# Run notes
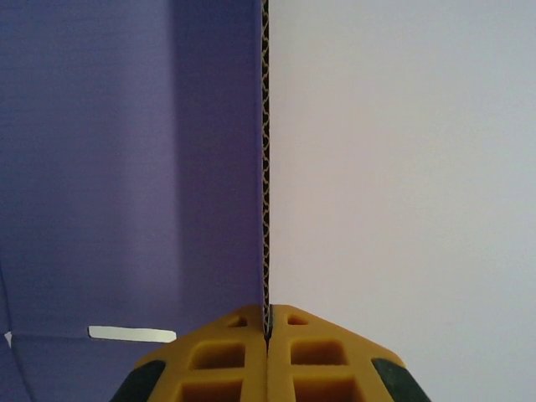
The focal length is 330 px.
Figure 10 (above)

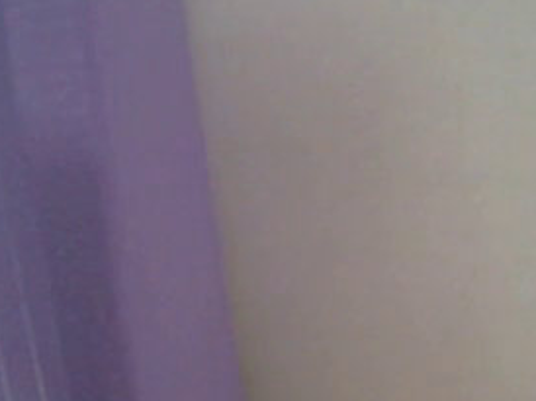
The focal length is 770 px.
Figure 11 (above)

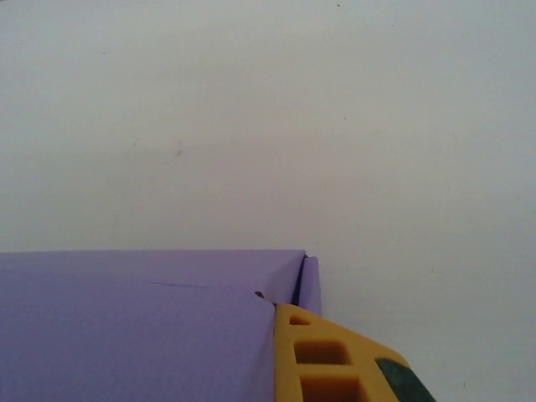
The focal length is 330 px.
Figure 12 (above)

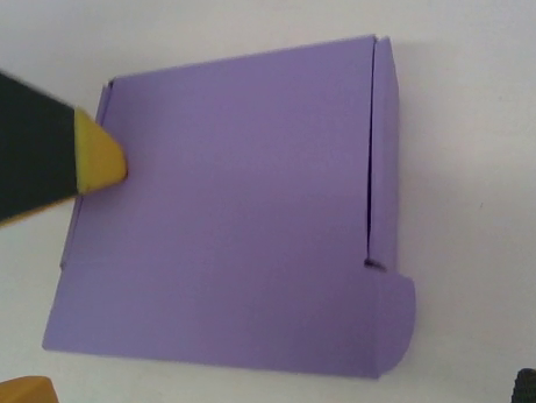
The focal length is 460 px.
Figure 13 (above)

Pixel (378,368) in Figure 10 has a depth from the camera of 60 mm.
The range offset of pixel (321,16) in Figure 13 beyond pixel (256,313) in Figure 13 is 99 mm.
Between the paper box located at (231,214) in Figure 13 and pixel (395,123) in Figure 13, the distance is 83 mm.
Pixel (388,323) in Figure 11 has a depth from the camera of 96 mm.
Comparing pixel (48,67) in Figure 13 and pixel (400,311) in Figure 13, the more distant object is pixel (48,67) in Figure 13.
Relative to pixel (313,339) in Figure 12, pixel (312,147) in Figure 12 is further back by 137 mm.
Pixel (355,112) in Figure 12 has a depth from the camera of 214 mm.
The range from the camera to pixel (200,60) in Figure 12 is 259 mm.
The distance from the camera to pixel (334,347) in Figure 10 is 71 mm.
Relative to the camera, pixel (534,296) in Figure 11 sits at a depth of 95 mm.
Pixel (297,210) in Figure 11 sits 94 mm from the camera.
